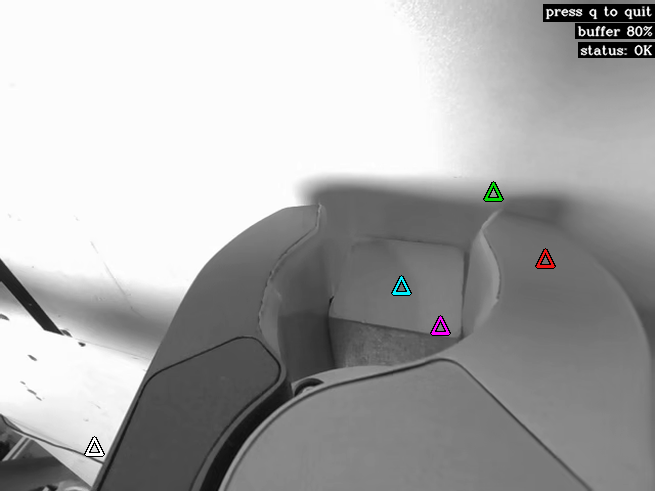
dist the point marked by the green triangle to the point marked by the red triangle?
roughly 4.5 centimetres

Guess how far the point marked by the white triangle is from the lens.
roughly 53.9 centimetres

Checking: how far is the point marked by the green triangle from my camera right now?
roughly 12.3 centimetres

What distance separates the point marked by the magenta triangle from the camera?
roughly 11.5 centimetres

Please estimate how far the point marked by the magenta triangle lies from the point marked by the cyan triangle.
roughly 1.9 centimetres

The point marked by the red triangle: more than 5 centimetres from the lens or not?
yes

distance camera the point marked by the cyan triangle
roughly 12.8 centimetres

